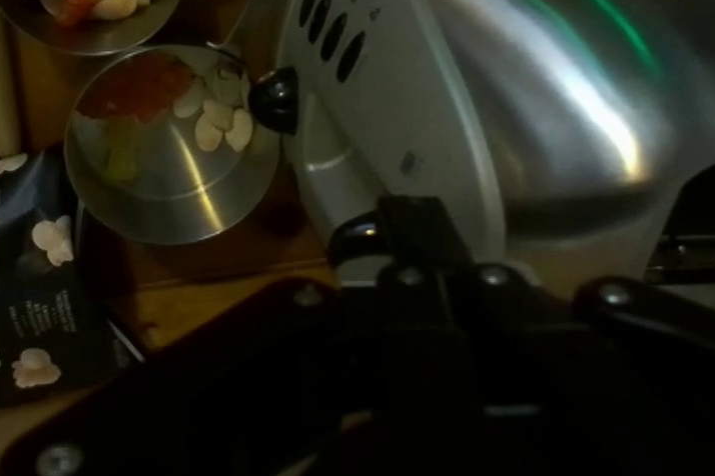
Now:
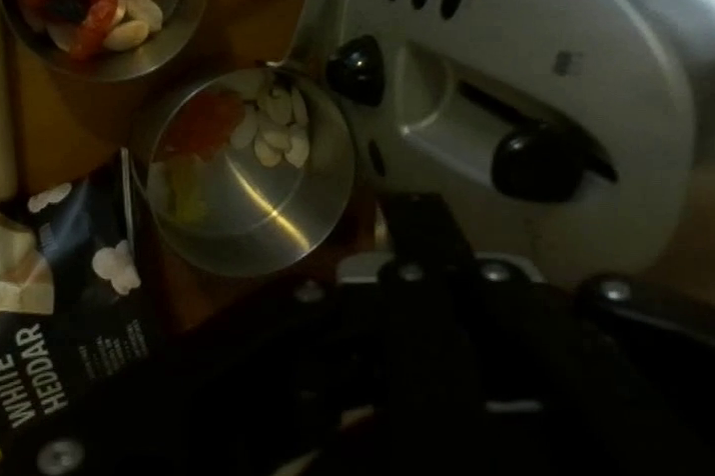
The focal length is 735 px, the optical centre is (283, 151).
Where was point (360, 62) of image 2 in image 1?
[281, 93]
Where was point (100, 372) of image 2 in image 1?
[29, 331]
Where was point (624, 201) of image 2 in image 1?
hidden
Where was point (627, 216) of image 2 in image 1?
hidden
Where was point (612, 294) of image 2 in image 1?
on the gripper
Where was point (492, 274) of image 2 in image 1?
on the gripper
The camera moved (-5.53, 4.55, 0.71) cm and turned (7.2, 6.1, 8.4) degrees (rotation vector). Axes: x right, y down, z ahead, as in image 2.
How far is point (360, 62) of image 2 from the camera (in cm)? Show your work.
Same point in image 1: (281, 93)
Lens distortion: small
With the camera's turn undone = (281, 93) rotated by (-7.2, -6.1, -8.4) degrees = (201, 192)
Parallax in x = 201 - 360 = -159 px
Pixels from centre = 201 - 283 = -82 px
Depth = (focal length · move right - pixels from centre · move ahead) / parallax = (735 · (-5.53) - (-82) · 0.71) / (-159) = (-4064.55 - (-58.22)) / (-159) = -4006.33 / (-159) = 25.2 cm
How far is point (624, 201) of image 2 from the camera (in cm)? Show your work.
Same point in image 1: hidden, so can't triangulate
Depth ≈ 18.0 cm
